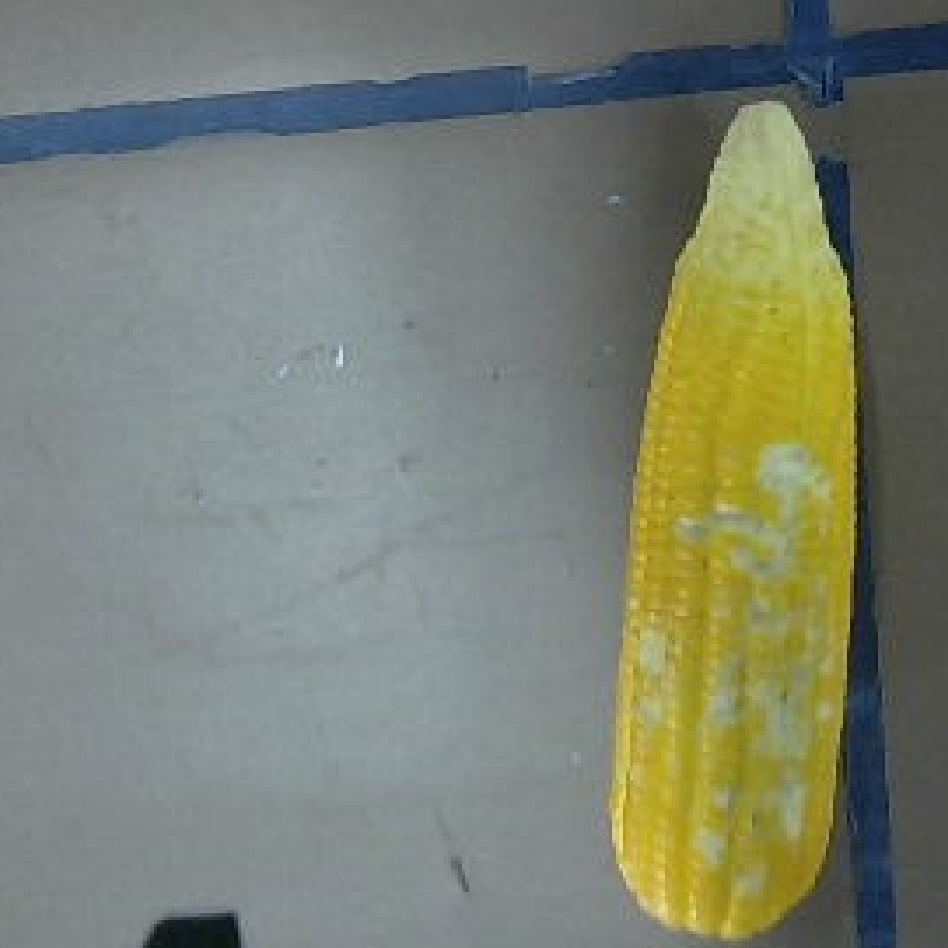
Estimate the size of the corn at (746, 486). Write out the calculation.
Physical size ≈ 18.2 cm
Opposite edges: (711, 936), (777, 106)
Size in pixels = sqrt((777 - 711)^2 + (936 - 106)^2) = 833 px
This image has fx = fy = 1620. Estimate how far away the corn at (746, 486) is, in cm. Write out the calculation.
Depth = focal length * physical size / size in pixels = 1620 * 18.2 / 833 = 35.4 cm
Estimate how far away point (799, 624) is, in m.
0.34
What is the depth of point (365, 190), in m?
0.36
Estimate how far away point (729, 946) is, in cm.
41.8
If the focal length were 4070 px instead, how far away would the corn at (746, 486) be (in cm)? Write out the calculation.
Depth = focal length * physical size / size in pixels = 4070 * 18.2 / 833 = 88.9 cm
